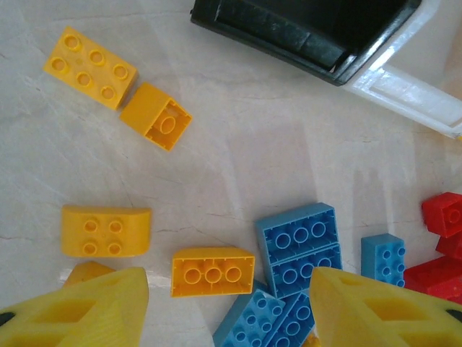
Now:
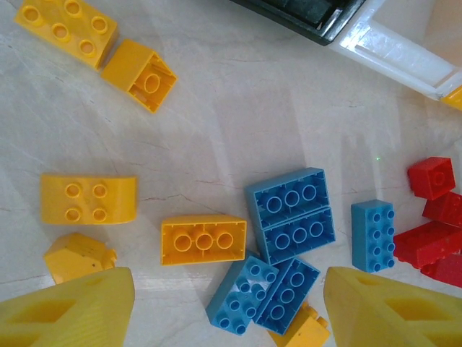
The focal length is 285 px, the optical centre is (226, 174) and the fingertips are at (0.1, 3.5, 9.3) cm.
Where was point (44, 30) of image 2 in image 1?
[69, 78]
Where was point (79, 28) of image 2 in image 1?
[101, 76]
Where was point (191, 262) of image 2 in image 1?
[200, 294]
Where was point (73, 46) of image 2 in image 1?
[95, 92]
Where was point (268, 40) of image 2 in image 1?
[283, 78]
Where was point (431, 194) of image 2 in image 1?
[445, 232]
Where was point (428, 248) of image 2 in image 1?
[439, 286]
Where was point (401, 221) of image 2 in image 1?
[412, 255]
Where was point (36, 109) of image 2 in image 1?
[59, 146]
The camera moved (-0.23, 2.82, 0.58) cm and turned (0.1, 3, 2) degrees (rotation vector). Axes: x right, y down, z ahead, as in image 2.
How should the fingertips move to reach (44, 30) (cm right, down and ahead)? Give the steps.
In image 1: (69, 78)
Lens distortion: small
With the camera's turn undone = (69, 78) rotated by (-0.1, -3, -2) degrees = (46, 82)
Shift in y = 82 - 30 = 52 px
Pixels from centre = 82 - 174 = -92 px
Depth = (focal length * move down - pixels from centre * move ahead) / shift = (285 * 2.82 - (-92) * 0.58) / 52 = (803.7 - (-53.36)) / 52 = 857.06 / 52 = 16.5 cm
Right of the camera ≈ -10.7 cm
Down from the camera ≈ -8.5 cm
From the fingertips = (right, down, depth) - fingertips = (-10.7, -8.5, 16.5) - (0.1, 3.5, 9.3) = (-10.8, -12.0, 7.2) cm
Between the fingers? no
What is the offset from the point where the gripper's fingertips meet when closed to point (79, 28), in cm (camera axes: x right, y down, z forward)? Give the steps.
In image 1: (101, 76)
Lens distortion: small
With the camera's turn undone = (101, 76) rotated by (-0.1, -3, -2) degrees = (79, 79)
Shift in y = 79 - 28 = 51 px
Pixels from centre = 79 - 174 = -95 px
Depth = (focal length * move down - pixels from centre * move ahead) / shift = (285 * 2.82 - (-95) * 0.58) / 51 = (803.7 - (-55.1)) / 51 = 858.8 / 51 = 16.8 cm
Right of the camera ≈ -8.8 cm
Down from the camera ≈ -8.7 cm
From the fingertips = (right, down, depth) - fingertips = (-8.8, -8.7, 16.8) - (0.1, 3.5, 9.3) = (-8.9, -12.2, 7.5) cm
Between the fingers? no
